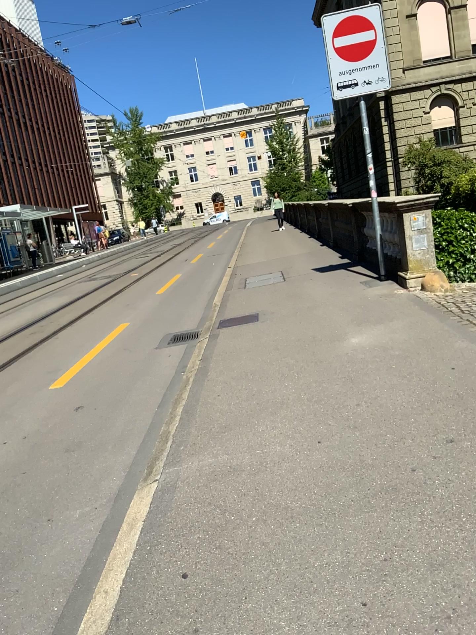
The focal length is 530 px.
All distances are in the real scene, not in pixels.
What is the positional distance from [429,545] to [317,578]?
445 millimetres

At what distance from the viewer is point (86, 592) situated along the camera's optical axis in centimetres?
226

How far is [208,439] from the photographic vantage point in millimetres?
3324

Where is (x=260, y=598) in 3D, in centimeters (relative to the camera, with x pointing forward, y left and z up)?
(194, -8, -103)

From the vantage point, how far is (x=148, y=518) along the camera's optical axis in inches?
103

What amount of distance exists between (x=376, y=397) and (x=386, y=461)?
82cm

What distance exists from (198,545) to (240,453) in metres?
0.80

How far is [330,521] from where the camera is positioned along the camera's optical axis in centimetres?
230

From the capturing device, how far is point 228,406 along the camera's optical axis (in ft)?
12.3

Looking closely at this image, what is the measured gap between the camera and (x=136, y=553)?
93.0 inches

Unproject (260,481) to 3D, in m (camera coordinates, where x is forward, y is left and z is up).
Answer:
(2.74, -0.11, -0.85)

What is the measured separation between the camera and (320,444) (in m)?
2.99

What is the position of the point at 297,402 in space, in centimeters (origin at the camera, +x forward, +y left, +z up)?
(360, -40, -58)

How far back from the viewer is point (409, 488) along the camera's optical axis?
7.88 ft

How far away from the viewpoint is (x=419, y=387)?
348 centimetres
